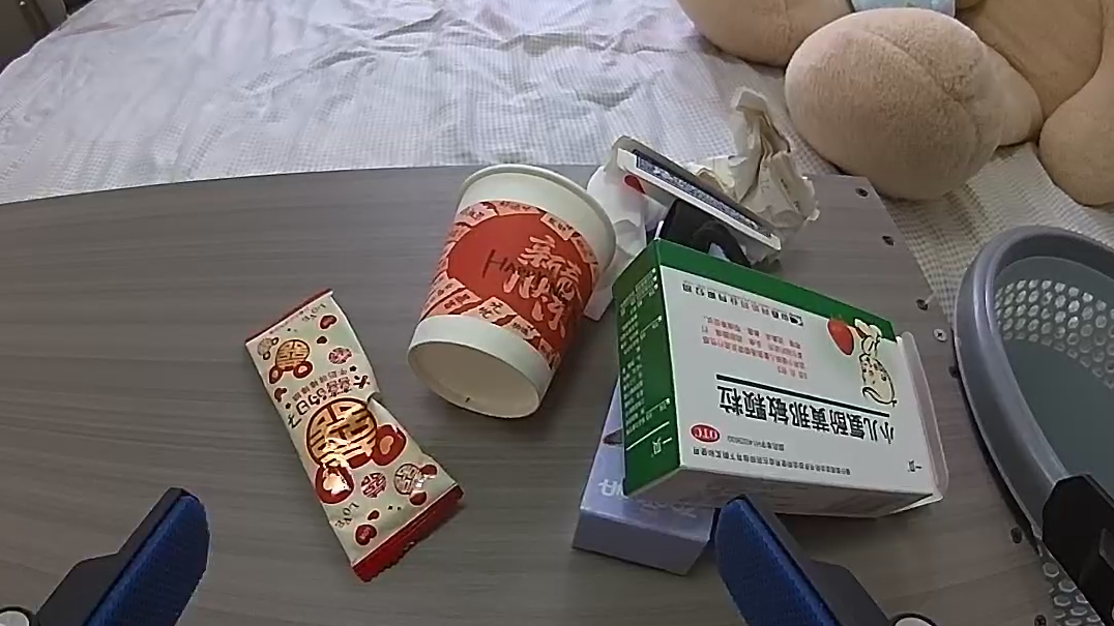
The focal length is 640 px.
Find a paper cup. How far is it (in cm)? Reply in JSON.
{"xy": [510, 299], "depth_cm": 22.4}
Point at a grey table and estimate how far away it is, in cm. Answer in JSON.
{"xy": [48, 350], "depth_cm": 29.7}
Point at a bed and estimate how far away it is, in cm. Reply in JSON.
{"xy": [358, 61], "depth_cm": 71.0}
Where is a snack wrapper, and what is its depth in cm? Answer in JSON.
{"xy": [350, 439], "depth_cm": 23.8}
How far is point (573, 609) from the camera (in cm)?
20.1
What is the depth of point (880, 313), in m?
0.278
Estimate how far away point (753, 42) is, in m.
0.652
